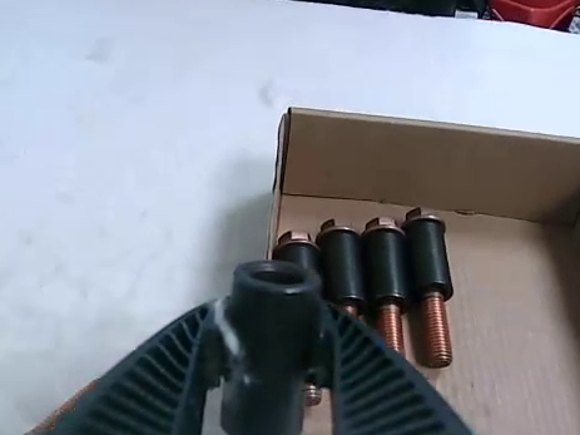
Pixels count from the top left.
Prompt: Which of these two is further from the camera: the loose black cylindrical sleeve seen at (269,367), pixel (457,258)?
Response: Pixel (457,258)

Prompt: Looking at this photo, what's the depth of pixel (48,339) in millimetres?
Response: 216 mm

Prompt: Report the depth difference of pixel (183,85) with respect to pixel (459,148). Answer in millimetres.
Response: 84 mm

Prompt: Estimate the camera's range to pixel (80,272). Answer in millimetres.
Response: 239 mm

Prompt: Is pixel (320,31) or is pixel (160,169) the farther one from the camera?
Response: Pixel (320,31)

